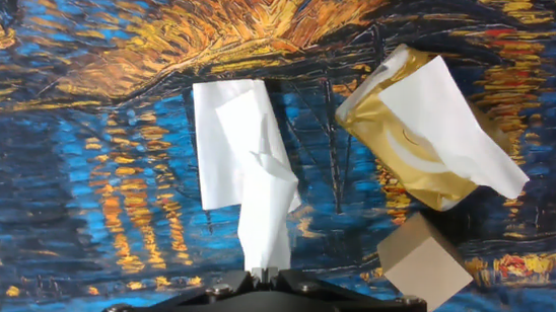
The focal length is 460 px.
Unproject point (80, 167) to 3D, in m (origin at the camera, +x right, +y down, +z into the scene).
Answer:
(-0.214, 0.013, 0.496)

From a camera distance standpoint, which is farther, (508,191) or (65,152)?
(65,152)

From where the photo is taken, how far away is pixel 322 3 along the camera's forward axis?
419 mm

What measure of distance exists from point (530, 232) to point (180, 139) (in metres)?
0.37

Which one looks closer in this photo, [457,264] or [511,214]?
[457,264]

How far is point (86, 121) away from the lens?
480 millimetres

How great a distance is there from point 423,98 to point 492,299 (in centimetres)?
26.3

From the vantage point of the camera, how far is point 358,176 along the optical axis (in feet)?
1.53

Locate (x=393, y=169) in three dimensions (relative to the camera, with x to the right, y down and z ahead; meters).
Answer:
(0.103, 0.012, 0.413)

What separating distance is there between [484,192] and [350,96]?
0.17 metres

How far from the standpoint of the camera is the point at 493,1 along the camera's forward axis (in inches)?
16.06

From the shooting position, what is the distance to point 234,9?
43.3cm

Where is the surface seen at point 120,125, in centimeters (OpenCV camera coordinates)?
(-16.5, -3.2, 47.8)

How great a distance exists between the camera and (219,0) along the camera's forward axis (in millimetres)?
432

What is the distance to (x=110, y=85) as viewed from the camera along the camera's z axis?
0.47m

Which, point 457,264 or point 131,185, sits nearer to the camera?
point 457,264

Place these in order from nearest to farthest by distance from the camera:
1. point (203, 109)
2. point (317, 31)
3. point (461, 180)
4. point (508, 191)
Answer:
point (508, 191) → point (461, 180) → point (317, 31) → point (203, 109)

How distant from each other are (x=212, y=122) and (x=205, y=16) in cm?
10.2

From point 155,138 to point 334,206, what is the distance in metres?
0.20

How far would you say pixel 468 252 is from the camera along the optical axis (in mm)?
477

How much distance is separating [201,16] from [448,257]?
321 millimetres

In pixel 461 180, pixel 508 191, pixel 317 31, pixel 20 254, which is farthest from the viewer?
pixel 20 254

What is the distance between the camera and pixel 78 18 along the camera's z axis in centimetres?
45.1
